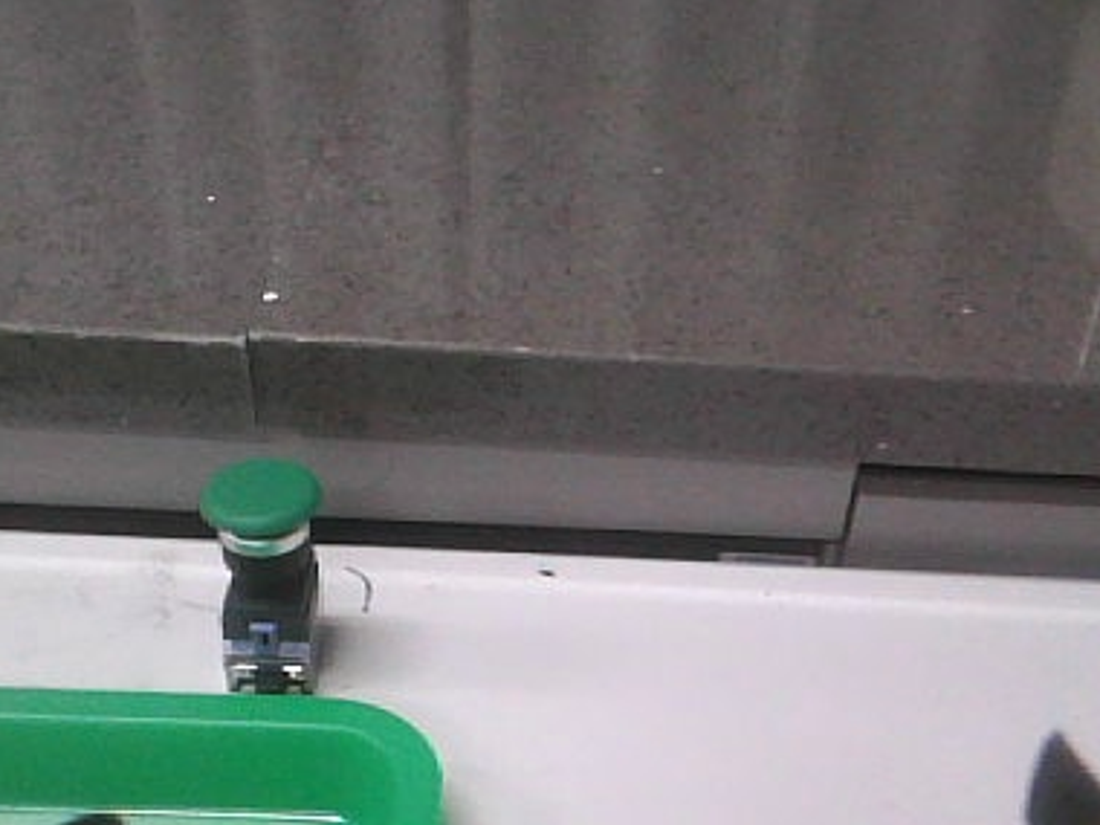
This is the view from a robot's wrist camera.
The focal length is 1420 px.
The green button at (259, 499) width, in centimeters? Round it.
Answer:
4 cm
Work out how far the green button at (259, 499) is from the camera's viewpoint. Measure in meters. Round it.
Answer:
0.46 m
